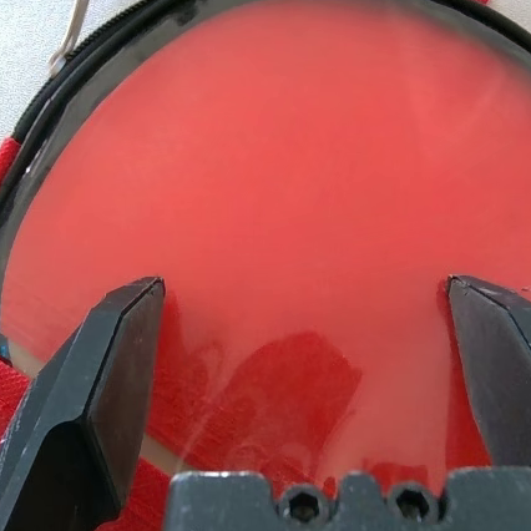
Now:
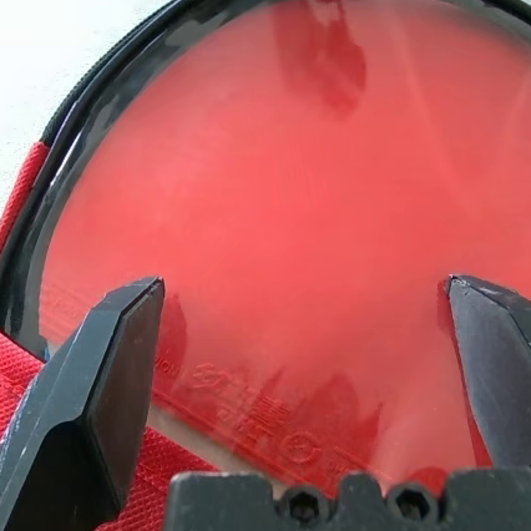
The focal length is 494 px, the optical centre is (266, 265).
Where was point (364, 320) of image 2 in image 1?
[331, 326]
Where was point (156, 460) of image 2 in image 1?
hidden
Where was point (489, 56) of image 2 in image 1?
[474, 66]
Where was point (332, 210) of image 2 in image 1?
[307, 213]
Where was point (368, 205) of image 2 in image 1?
[343, 210]
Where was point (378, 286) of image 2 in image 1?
[347, 292]
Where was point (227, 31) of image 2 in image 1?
[213, 25]
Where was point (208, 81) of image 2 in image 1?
[191, 75]
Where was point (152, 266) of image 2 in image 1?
[124, 261]
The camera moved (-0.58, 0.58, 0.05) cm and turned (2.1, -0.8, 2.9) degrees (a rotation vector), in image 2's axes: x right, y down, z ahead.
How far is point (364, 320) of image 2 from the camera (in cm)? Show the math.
Match in image 1: (331, 326)
Lens distortion: small
With the camera's turn undone = (331, 326) rotated by (-2.1, 0.8, -2.9) degrees = (342, 341)
Parallax in x = 342 - 364 = -22 px
Pixels from centre = 342 - 266 = 76 px
Depth = (focal length * move right - pixels from centre * move ahead) / parallax = (494 * (-0.58) - 76 * 0.05) / (-22) = (-286.52 - 3.8) / (-22) = -290.32 / (-22) = 13.2 cm
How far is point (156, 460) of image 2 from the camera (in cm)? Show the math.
Match in image 1: hidden, so can't triangulate
Estimated depth: about 12.2 cm
